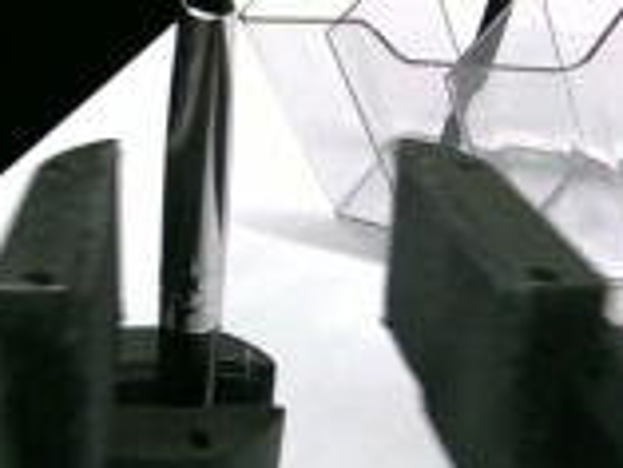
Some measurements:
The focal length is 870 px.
Camera distance of point (617, 200)? Tell me briefly.
27.4 centimeters.
Can you tell how far the makeup brush at (200, 160) is from the camera? Tell me briefly.
Around 9.2 centimeters.
Looking at this photo, what's the depth of point (172, 343)? Tell me briefly.
11.1 centimeters.
Depth of point (21, 57) from the viewer? Tell me briefly.
118.1 centimeters or so.
